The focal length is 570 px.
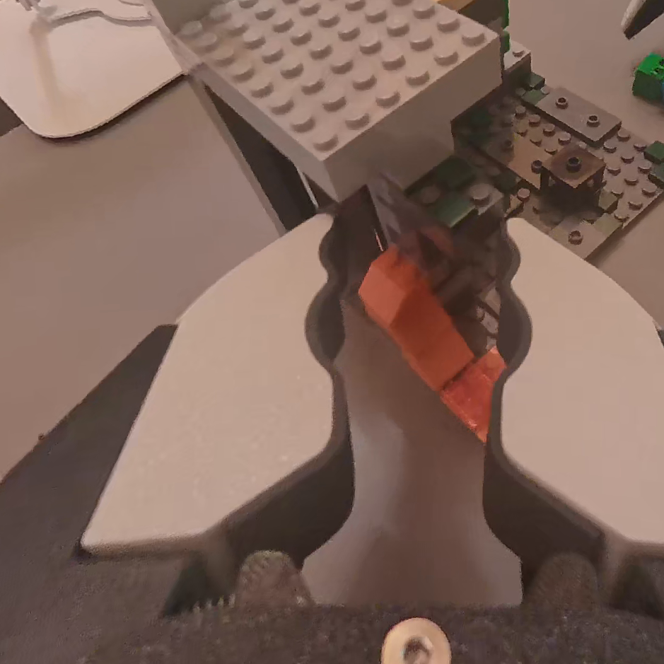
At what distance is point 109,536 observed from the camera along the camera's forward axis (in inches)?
2.73

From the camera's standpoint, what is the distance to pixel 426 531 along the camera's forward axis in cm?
16.5

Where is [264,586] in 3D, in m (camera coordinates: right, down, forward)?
(-0.006, 0.025, 0.062)

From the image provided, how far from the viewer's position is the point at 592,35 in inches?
9.25

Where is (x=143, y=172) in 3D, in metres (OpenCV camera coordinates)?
(-0.081, -0.074, 0.268)

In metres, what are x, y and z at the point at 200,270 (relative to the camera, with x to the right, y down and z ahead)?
(-0.048, -0.026, 0.232)

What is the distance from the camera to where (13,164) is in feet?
0.967

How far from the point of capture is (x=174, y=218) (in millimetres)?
249

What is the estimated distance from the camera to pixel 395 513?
0.170m

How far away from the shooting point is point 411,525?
16.7 centimetres

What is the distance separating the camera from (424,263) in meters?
0.155

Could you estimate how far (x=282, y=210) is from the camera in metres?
0.184
